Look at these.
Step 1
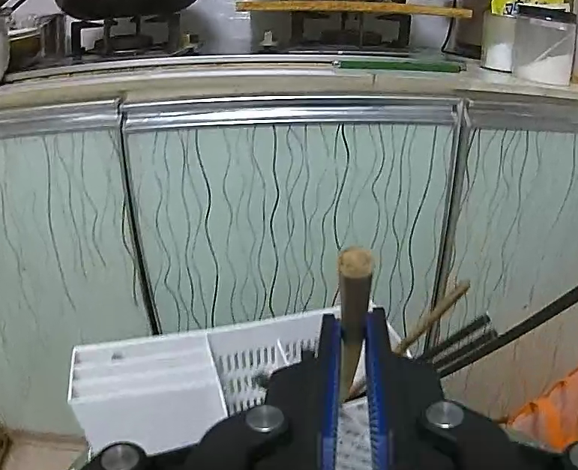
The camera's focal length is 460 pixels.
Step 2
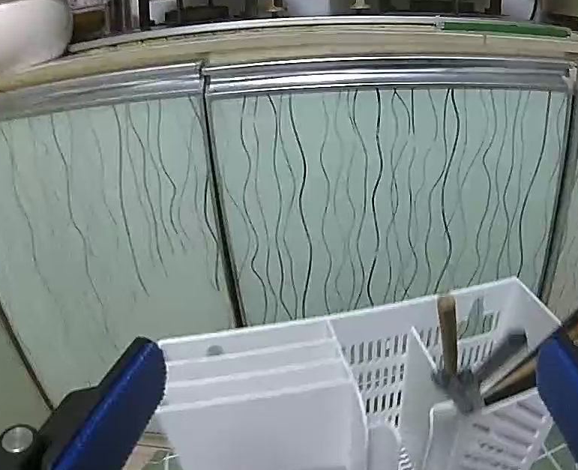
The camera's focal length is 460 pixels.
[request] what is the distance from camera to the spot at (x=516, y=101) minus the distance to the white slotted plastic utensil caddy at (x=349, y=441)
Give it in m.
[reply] Roughly 0.249 meters farther from the camera.
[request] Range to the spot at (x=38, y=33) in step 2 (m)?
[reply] Somewhere near 0.518 meters.
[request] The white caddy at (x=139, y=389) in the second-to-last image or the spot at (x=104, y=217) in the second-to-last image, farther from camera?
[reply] The spot at (x=104, y=217) in the second-to-last image is farther.
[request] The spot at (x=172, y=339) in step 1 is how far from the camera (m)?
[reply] It's 0.330 meters away.
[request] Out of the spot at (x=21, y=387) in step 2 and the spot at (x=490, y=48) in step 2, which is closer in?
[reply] It looks like the spot at (x=490, y=48) in step 2 is nearer.
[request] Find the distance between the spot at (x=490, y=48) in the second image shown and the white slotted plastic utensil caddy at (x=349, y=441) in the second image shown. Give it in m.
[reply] Roughly 0.444 meters in a straight line.
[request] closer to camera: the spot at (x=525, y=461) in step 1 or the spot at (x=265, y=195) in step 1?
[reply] The spot at (x=525, y=461) in step 1 is the nearer one.
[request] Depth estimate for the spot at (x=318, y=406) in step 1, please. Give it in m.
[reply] It's 0.086 meters away.
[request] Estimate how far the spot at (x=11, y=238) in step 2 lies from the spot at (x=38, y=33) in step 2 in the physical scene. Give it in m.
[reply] That's roughly 0.311 meters.
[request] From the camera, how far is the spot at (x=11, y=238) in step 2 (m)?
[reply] It's 0.633 meters away.
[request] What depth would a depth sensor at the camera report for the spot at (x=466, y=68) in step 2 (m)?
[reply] The spot at (x=466, y=68) in step 2 sits about 0.474 meters away.
